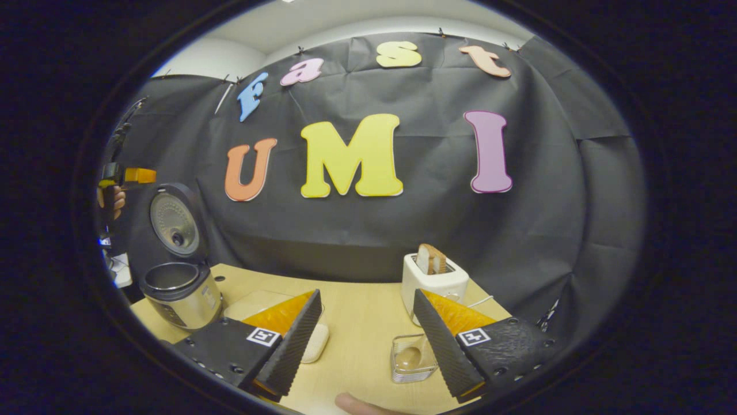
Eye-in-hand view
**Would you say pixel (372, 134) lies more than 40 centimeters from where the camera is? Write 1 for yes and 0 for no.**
1

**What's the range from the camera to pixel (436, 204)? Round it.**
approx. 53 centimeters

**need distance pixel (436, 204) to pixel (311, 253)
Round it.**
approx. 47 centimeters

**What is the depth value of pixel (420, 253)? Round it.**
approx. 49 centimeters

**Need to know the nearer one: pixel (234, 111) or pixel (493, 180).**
pixel (493, 180)

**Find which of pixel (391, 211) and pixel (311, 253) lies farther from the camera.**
pixel (311, 253)

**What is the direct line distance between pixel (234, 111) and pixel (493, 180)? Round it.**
approx. 126 centimeters

